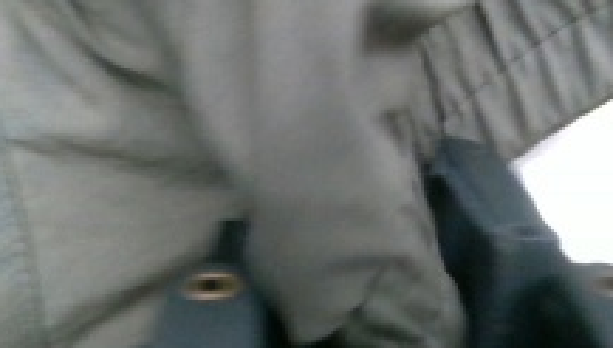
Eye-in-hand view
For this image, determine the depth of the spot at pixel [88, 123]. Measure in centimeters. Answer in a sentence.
Seen from the camera, the spot at pixel [88, 123] lies at a depth of 9.0cm.
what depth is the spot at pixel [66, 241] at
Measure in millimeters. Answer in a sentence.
The estimated depth of the spot at pixel [66, 241] from the camera is 90mm.
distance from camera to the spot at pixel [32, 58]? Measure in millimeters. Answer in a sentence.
Along the camera's viewing axis, the spot at pixel [32, 58] is 92mm out.
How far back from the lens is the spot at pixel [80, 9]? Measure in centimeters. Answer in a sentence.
Along the camera's viewing axis, the spot at pixel [80, 9] is 9.0cm out.
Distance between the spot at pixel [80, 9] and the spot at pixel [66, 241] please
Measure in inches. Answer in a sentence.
The estimated distance from the spot at pixel [66, 241] to the spot at pixel [80, 9] is 1.3in.
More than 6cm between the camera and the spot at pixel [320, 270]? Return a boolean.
True
